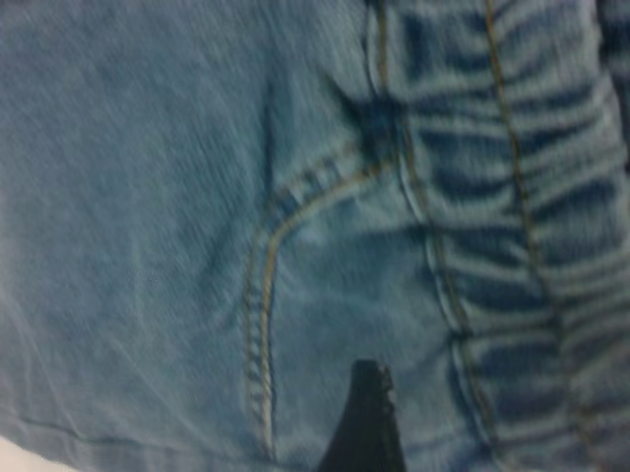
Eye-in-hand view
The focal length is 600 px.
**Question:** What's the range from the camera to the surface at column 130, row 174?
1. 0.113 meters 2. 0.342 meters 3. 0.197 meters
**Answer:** 3. 0.197 meters

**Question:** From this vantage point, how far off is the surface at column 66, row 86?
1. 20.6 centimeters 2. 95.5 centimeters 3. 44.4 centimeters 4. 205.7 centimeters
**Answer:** 1. 20.6 centimeters

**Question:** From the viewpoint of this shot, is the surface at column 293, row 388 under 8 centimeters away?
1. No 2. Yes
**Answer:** 1. No

